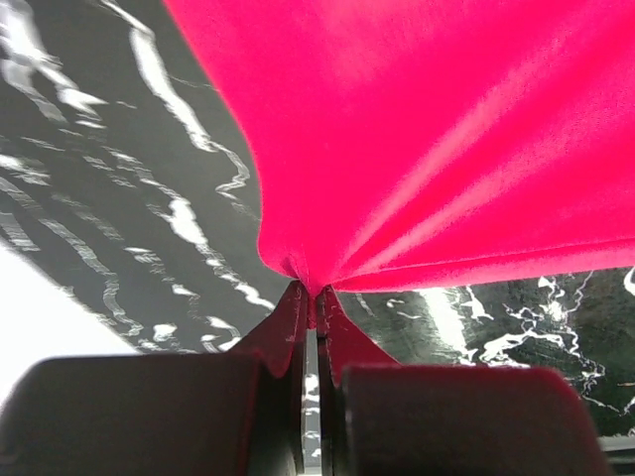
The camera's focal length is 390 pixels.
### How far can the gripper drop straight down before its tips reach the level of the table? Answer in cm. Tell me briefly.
I'd estimate 4.6 cm.

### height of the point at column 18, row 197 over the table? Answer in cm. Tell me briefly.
It's 0.0 cm up.

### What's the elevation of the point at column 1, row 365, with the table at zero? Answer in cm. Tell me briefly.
It's 2.9 cm up.

